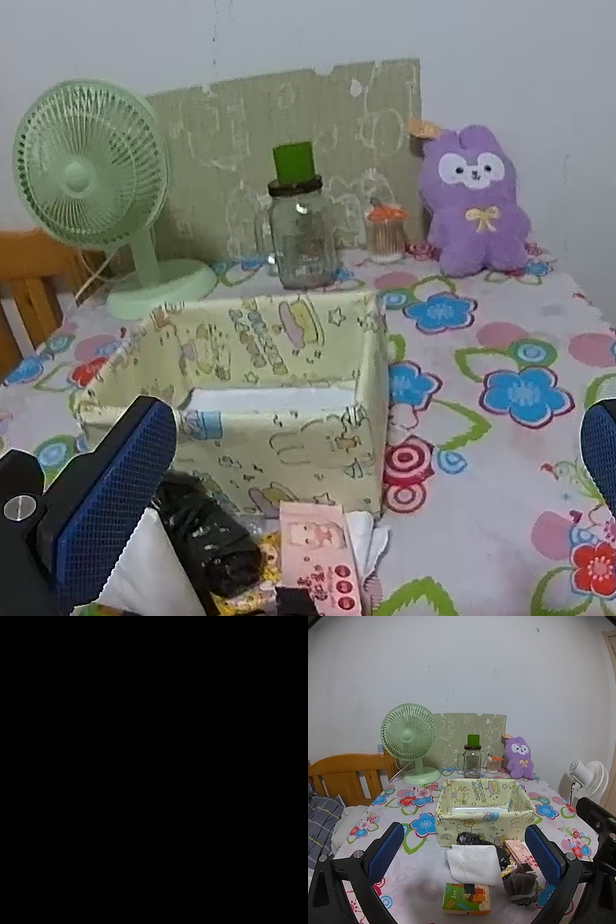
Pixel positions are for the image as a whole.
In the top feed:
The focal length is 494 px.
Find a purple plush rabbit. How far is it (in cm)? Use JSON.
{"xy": [474, 203], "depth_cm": 62.8}
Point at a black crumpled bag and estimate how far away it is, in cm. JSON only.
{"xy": [210, 538], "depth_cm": 22.5}
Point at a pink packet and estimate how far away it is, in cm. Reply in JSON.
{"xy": [319, 558], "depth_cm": 23.2}
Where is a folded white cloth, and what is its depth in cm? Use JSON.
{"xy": [154, 574], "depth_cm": 18.4}
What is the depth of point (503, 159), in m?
0.664
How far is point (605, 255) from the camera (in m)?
0.798
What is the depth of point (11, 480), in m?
0.101
